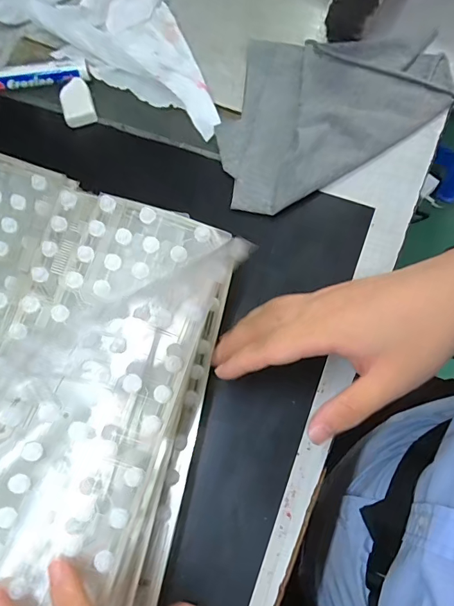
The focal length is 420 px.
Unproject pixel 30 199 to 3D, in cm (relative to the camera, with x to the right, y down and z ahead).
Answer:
(-14.6, -7.2, 33.1)

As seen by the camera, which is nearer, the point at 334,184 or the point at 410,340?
the point at 410,340

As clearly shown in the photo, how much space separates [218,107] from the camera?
0.40 m

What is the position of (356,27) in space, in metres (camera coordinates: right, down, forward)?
(0.111, -0.227, 0.399)

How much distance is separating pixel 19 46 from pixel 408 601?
54.9cm

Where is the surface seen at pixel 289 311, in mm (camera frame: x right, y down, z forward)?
(39, 8, 263)

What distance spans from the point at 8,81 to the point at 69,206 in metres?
0.18

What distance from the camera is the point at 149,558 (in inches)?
9.84

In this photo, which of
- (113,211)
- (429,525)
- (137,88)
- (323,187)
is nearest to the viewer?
(429,525)

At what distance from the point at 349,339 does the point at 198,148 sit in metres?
0.23

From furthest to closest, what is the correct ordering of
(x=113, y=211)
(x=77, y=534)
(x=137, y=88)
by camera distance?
(x=137, y=88), (x=113, y=211), (x=77, y=534)

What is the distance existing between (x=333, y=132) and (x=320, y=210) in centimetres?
6.5

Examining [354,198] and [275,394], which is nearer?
[275,394]

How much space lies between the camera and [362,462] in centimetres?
38.8

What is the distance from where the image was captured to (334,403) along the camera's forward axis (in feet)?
0.79

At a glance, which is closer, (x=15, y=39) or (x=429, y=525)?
(x=429, y=525)

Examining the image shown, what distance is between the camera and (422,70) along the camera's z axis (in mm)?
401

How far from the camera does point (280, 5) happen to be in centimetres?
44.1

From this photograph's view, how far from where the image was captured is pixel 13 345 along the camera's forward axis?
0.843 feet

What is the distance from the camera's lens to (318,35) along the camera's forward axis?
0.42 meters

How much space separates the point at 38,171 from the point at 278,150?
18.9 centimetres

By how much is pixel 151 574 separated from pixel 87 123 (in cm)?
36.2

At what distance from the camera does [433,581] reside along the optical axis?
21.7 centimetres
